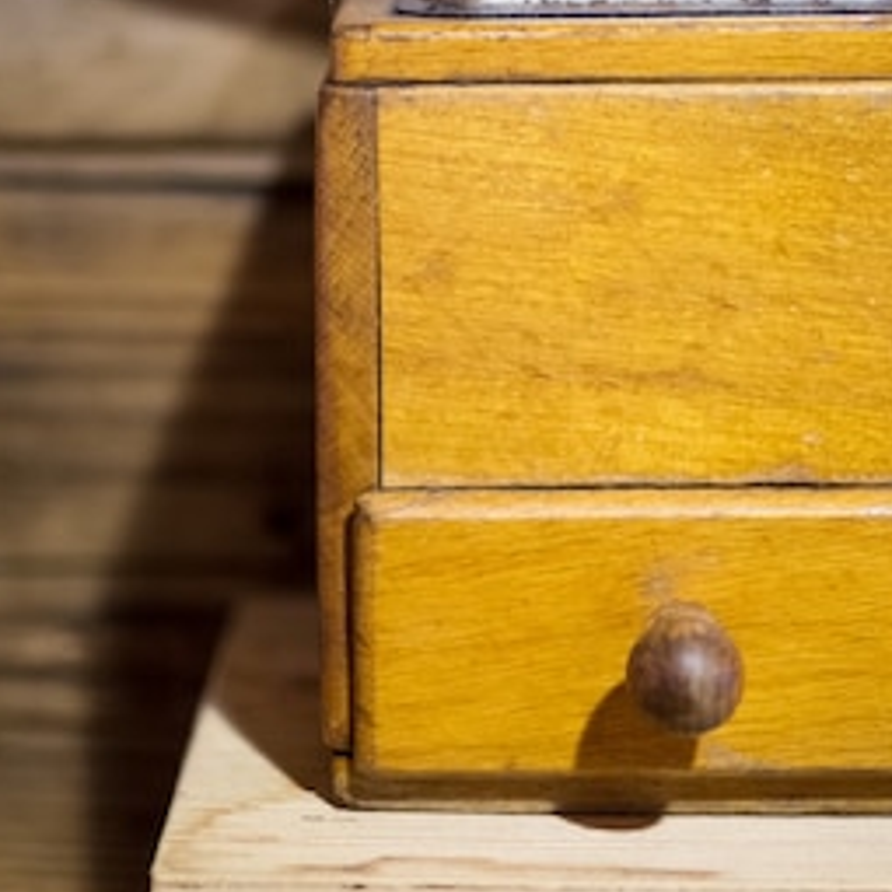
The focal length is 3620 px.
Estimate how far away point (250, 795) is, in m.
0.64
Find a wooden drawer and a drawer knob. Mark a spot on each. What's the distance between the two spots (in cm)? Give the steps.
Wooden drawer: at (585, 592), depth ≈ 61.6 cm
Drawer knob: at (687, 669), depth ≈ 59.3 cm
Offset in the image plane ≈ 1.9 cm
Depth offset = 61.6 - 59.3 = 2.3 cm
Distance = √(offset in the image plane² + depth offset²) = √(1.9² + 2.3²) = 3.0 cm
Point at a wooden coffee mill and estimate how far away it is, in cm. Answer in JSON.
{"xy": [638, 299], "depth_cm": 61.1}
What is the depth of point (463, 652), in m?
0.62
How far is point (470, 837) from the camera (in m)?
0.62
